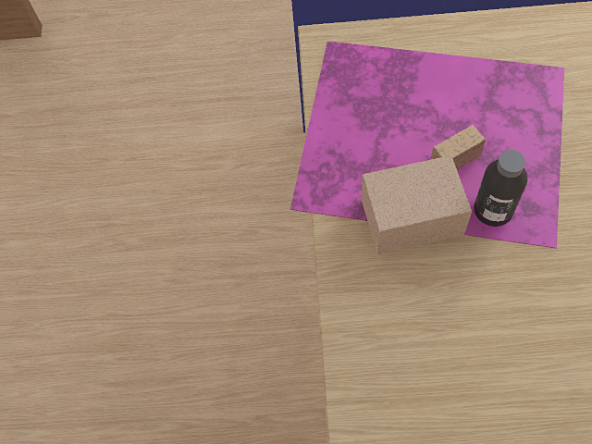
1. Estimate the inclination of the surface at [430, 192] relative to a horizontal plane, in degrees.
0 deg
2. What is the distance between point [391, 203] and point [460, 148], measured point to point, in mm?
134 mm
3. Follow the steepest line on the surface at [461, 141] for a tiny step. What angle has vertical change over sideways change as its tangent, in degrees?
0 deg
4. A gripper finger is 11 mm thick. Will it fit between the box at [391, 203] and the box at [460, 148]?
no
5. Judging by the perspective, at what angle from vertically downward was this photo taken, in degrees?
27 deg
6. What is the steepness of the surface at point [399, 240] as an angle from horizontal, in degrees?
90 deg
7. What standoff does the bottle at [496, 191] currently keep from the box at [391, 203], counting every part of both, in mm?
23 mm
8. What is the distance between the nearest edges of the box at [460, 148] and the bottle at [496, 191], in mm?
47 mm
